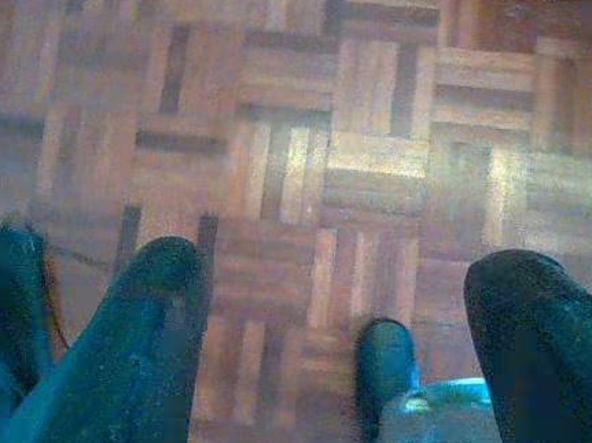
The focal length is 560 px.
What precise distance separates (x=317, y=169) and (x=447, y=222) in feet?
0.566

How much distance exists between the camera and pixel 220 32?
28.78 inches

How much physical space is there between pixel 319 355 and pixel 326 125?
0.287 metres

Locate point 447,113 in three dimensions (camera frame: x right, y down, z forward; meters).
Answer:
(0.190, -0.136, 0.699)

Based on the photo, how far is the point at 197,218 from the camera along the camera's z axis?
0.701m

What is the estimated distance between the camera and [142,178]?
0.713 metres

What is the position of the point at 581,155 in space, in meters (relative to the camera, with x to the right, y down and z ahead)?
(0.353, -0.082, 0.683)

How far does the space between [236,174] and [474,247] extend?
30.8cm

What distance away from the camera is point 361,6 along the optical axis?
72.4 centimetres

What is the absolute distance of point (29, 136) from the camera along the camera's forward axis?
28.75 inches

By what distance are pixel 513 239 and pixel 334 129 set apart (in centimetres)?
25.9

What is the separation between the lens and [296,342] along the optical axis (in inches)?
26.44

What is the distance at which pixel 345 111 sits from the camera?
2.319 ft

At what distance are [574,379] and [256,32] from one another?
719mm

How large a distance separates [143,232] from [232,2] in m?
0.323

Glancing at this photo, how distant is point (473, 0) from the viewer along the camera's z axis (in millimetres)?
717

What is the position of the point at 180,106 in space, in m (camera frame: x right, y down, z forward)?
(-0.149, -0.149, 0.722)

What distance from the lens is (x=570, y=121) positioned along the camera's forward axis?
2.262 ft
